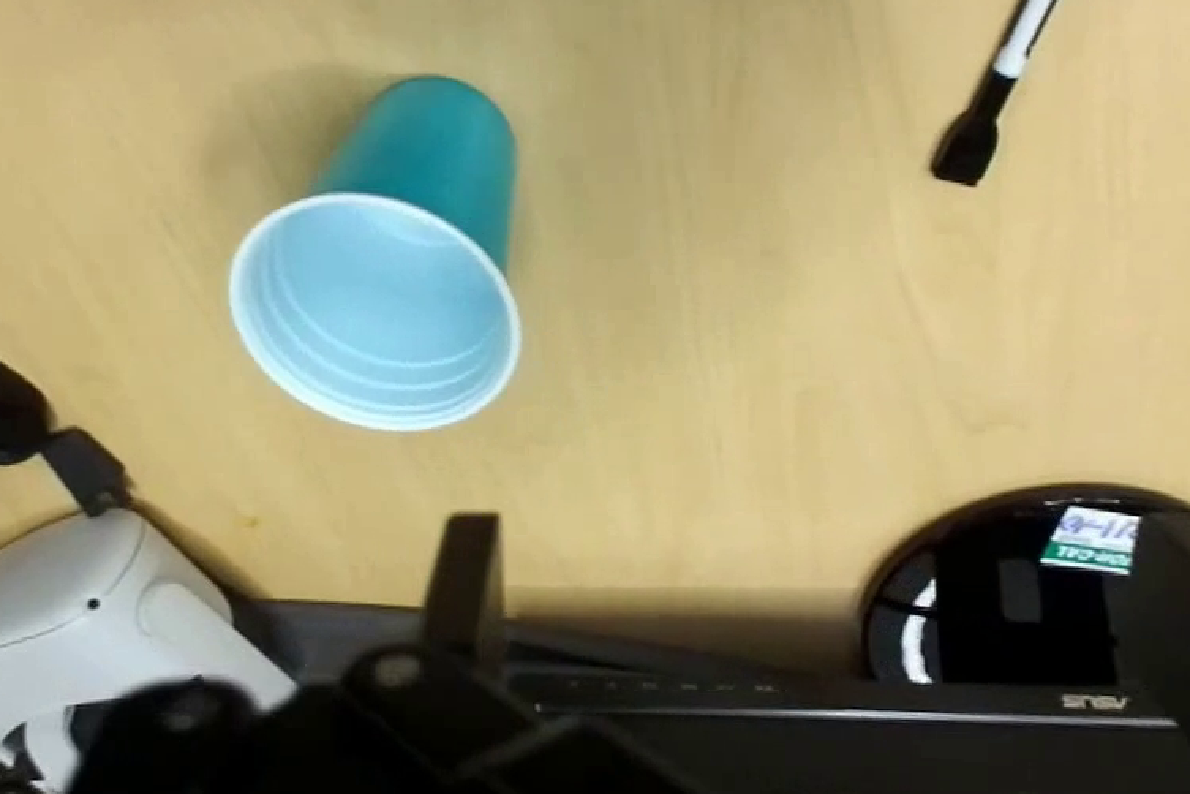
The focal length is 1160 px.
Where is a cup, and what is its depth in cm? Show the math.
Position in the image: (433, 163)
Opposite edges: (369, 106), (377, 429)
Span in pixels = √((377 − 369)² + (429 − 106)²) = 323 px
True span ≈ 11.8 cm
Depth = focal length × true span / span in pixels = 1160 × 11.8 / 323 = 42.4 cm
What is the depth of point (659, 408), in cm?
55.3
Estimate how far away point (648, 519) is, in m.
0.61
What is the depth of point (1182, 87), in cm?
42.5
